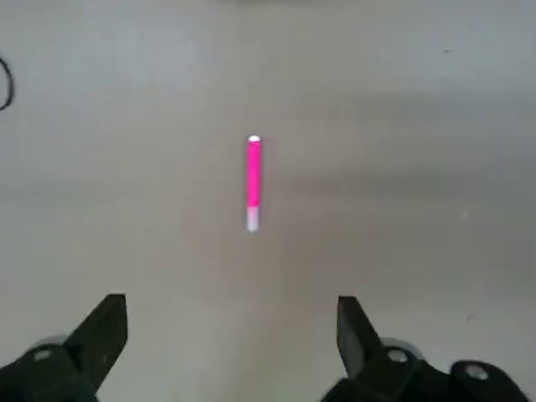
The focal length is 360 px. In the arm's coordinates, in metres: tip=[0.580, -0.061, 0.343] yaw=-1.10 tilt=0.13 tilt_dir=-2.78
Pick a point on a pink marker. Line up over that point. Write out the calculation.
Pink marker: pixel (255, 142)
Where the gripper would land: (254, 159)
Offset right in the picture ≈ 0.002 m
Offset up in the picture ≈ 0.023 m
Picture right, in the arm's axes = (cos(yaw), sin(yaw)) = (cos(-1.10), sin(-1.10)) = (0.454, -0.891)
Picture up, in the arm's axes = (-sin(yaw), cos(yaw)) = (0.891, 0.454)
Move = offset right * picture right + offset up * picture up = 0.002 * (0.454, -0.891) + 0.023 * (0.891, 0.454) = (0.021, 0.009) m
Target = tip + move = (0.580, -0.061) + (0.021, 0.009) = (0.601, -0.052) m
Distance to move = sqrt(0.021^2 + 0.009^2) = 0.023 m
Already lined up (within 0.02 m)? 0.023 >= 0.02, so no
